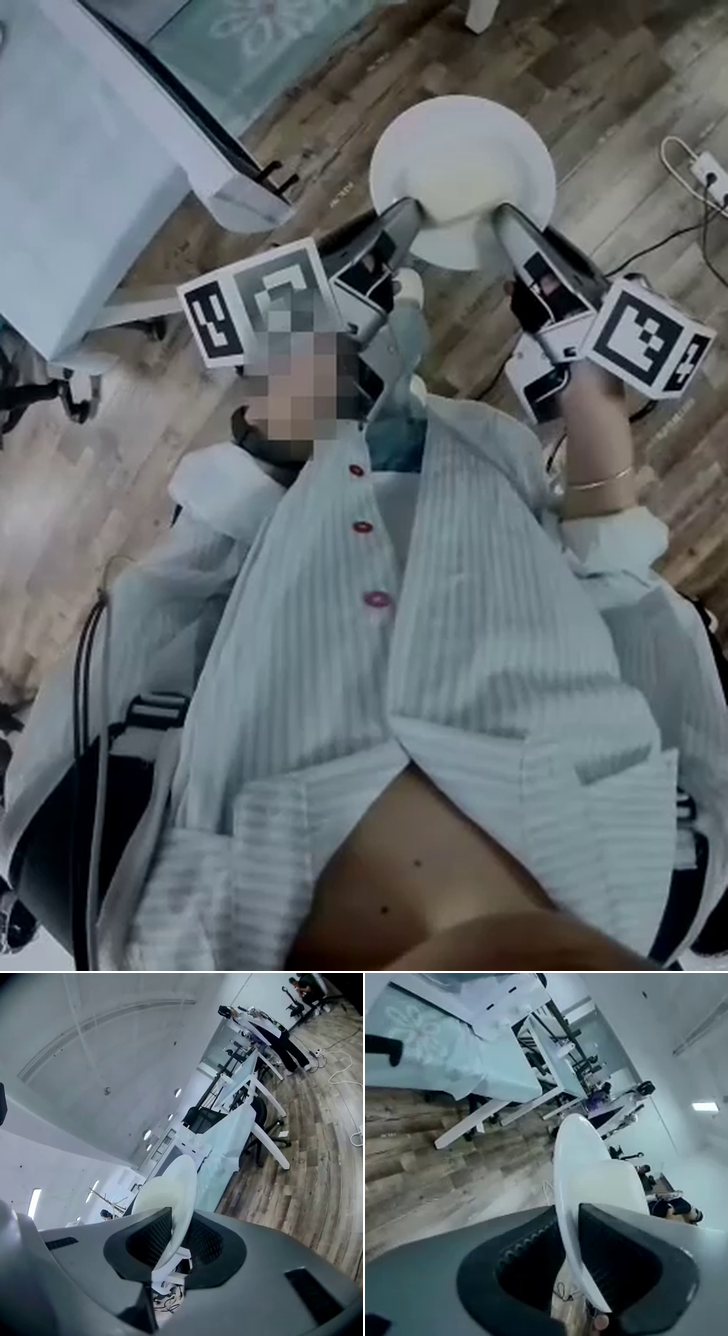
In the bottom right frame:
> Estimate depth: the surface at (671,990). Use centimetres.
~234.8 centimetres
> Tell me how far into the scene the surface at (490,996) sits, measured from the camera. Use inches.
~14.9 inches
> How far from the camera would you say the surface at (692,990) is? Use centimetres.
~187.5 centimetres
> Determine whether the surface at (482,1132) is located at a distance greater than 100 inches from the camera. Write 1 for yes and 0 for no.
0
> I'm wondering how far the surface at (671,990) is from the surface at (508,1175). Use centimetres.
~446.3 centimetres
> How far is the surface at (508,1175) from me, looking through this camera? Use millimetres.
~1507 millimetres
